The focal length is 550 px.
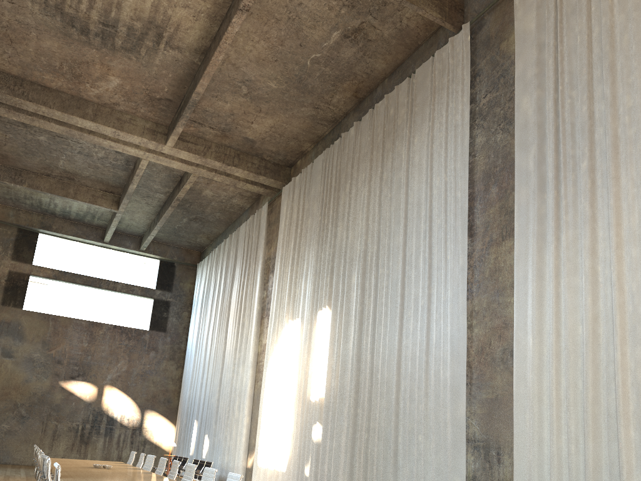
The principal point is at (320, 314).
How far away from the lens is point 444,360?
8.41 meters

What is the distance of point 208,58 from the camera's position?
446 inches

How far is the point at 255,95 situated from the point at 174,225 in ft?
31.0

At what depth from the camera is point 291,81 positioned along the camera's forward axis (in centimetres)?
1241

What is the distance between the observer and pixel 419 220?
9684mm

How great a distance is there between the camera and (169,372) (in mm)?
22895

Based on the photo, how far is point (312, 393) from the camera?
1203 centimetres

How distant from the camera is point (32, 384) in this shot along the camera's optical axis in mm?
20423

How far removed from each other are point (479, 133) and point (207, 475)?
22.0 ft

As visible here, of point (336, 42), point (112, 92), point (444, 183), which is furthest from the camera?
point (112, 92)

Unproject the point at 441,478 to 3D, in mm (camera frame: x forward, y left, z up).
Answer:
(8041, -1761, -2385)

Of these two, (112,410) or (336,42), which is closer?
(336,42)

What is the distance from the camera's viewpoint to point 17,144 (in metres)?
16.1

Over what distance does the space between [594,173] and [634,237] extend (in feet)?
3.55

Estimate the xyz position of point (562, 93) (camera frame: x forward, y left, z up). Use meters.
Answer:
(7.28, -3.20, 2.93)

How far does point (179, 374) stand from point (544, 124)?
1865 cm

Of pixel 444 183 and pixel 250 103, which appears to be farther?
pixel 250 103

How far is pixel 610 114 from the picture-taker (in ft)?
21.4

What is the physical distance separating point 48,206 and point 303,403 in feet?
46.2

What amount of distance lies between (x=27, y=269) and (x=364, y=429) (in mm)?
16773

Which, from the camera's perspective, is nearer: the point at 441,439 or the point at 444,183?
the point at 441,439

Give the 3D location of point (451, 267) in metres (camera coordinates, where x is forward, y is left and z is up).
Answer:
(8.67, -2.06, 0.75)

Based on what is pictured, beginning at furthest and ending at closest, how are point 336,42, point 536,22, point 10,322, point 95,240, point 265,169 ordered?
point 95,240 → point 10,322 → point 265,169 → point 336,42 → point 536,22
